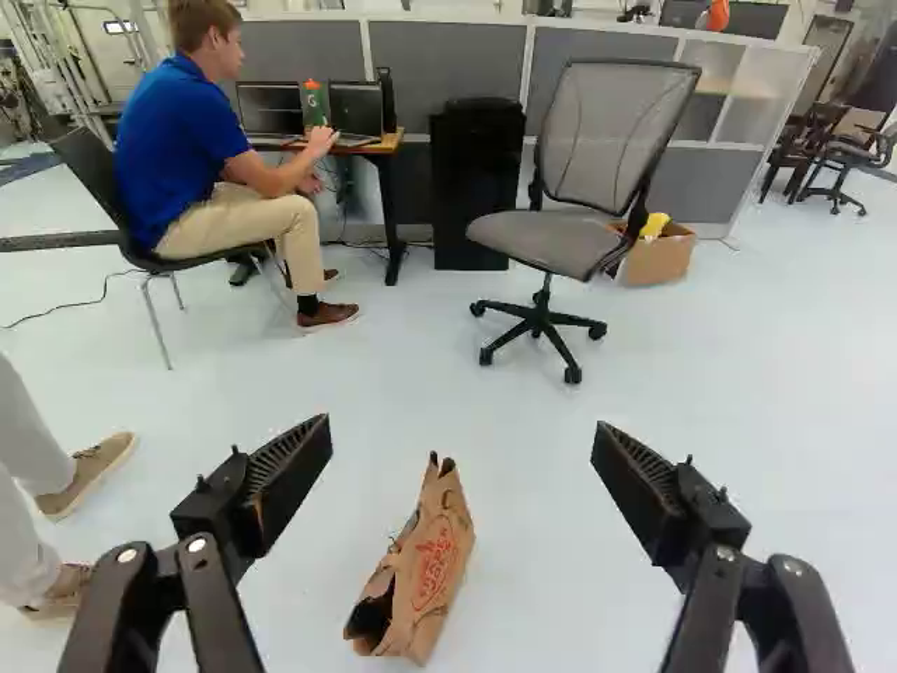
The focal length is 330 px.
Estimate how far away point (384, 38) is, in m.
1.492
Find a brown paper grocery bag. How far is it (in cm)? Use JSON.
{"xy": [428, 567], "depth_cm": 70.4}
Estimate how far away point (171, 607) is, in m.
0.103
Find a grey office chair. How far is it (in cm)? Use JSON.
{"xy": [576, 182], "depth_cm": 127.3}
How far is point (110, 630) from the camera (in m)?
0.076
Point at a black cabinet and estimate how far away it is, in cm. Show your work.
Location: (478, 182)
Edge pixels: (430, 183), (517, 183)
Apparent size = 517 - 430 = 87 px
True size ≈ 46.1 cm
Distance = focal length * true size / apparent size = 330 * 46.1 / 87 = 174.9 cm
